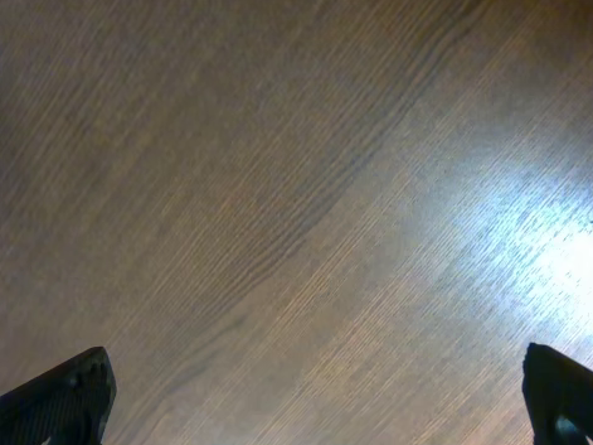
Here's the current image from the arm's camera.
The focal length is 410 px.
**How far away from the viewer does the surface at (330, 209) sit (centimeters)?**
It's 30.1 cm away.

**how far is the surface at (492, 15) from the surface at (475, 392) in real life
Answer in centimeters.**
~29.1 cm

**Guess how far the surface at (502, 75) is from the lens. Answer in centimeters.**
28.5 cm.

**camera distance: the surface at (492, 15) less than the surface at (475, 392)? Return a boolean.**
true

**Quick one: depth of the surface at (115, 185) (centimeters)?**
Close to 29.4 cm.

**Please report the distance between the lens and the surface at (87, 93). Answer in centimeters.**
28.1 cm, roughly.

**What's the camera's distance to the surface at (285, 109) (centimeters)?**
Its depth is about 28.6 cm.

